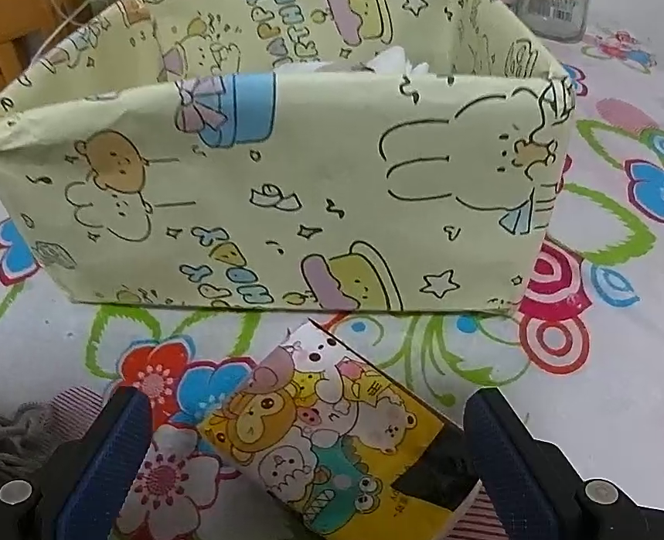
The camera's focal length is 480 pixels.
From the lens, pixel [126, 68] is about twenty-two centimetres away.
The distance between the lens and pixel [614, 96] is thirty-two centimetres.
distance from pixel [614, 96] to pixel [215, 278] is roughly thirty-four centimetres
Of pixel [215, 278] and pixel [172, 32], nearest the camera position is pixel [215, 278].
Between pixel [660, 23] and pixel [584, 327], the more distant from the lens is pixel [660, 23].
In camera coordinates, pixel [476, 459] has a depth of eleven centimetres.
